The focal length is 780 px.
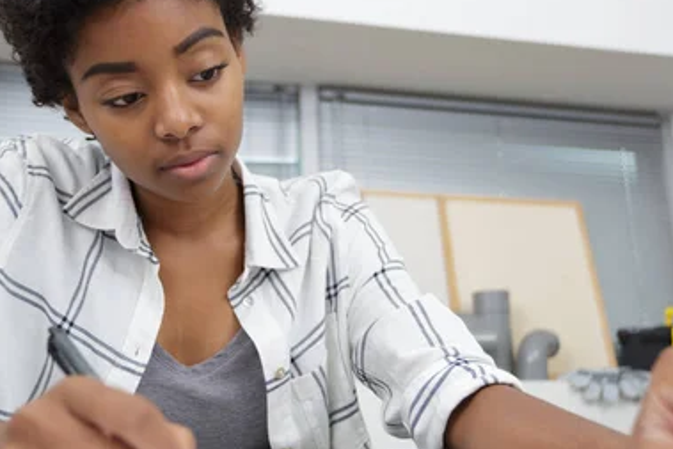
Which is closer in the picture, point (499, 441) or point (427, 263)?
point (499, 441)

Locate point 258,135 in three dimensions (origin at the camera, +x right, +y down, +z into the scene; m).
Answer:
(-0.21, -0.24, 2.11)

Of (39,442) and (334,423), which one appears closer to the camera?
(39,442)

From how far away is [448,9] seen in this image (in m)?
1.90

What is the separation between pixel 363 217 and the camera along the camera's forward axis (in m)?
1.03

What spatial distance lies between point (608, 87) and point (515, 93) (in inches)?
10.1

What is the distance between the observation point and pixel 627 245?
2.30 meters

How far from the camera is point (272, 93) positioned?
7.00ft

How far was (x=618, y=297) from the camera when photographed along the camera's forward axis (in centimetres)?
225

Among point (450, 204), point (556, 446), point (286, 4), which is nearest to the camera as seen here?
point (556, 446)

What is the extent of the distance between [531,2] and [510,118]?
0.42 meters

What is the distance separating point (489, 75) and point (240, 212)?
1290 millimetres

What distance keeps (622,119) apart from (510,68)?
53 centimetres

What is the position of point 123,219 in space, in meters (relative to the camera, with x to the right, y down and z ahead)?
(-0.24, -0.01, 0.89)

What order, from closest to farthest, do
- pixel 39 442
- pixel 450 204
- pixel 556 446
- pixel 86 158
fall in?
pixel 39 442 < pixel 556 446 < pixel 86 158 < pixel 450 204

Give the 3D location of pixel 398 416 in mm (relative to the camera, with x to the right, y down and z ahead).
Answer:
(64, 198, 795)

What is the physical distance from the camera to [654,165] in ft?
7.88

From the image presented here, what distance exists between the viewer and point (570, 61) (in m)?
2.05

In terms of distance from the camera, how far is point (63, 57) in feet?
2.86

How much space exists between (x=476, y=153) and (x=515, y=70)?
0.88ft

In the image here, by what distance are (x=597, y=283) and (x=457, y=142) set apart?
55cm

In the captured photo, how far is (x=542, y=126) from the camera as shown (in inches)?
91.7

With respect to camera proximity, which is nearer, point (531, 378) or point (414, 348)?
point (414, 348)
